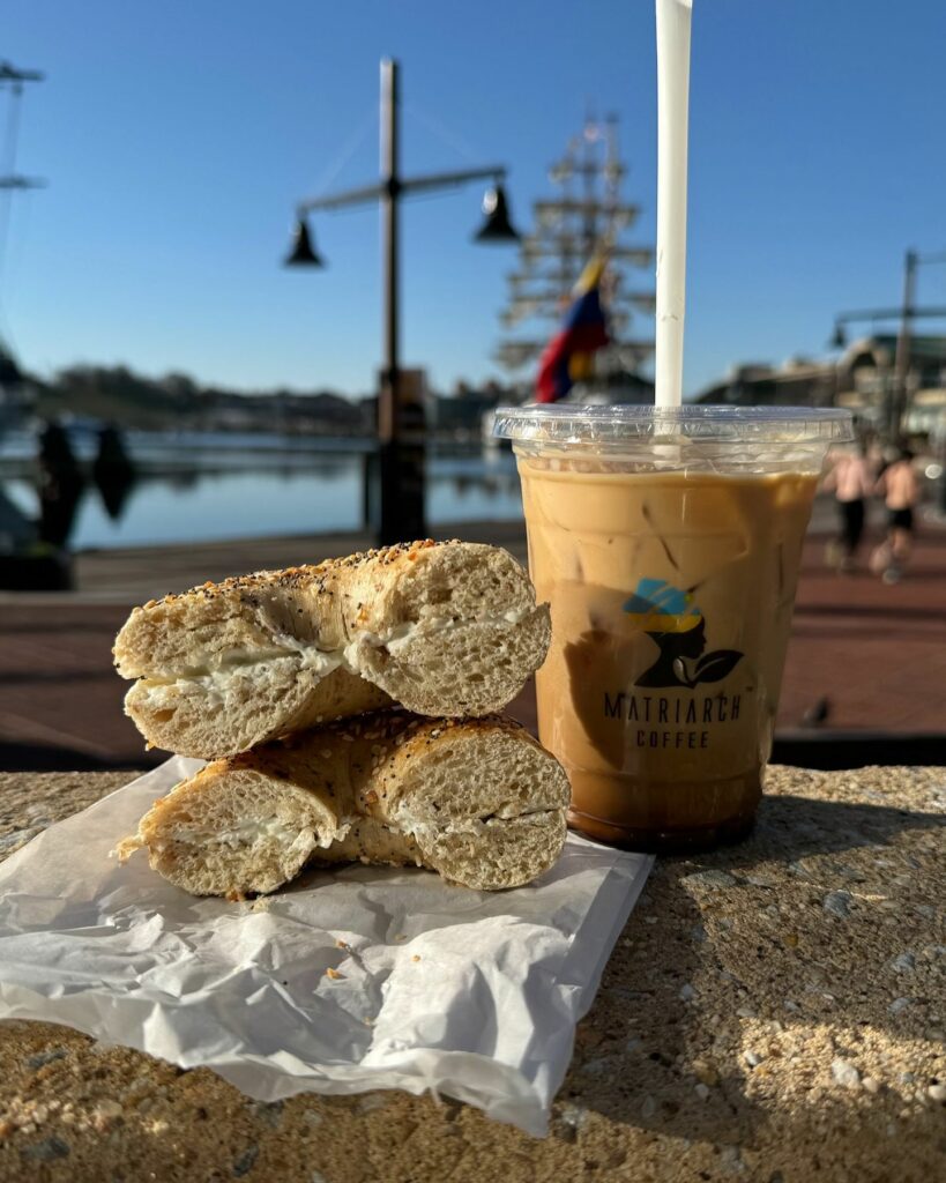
Q1. Whats the length of the iced coffee cup at x=665, y=603
Measure in inches. Leave out the unit.
A1. 4.9

Q2. The plastic lid at x=670, y=424, length end to end in inches? Leave out the unit.
A2. 3.9

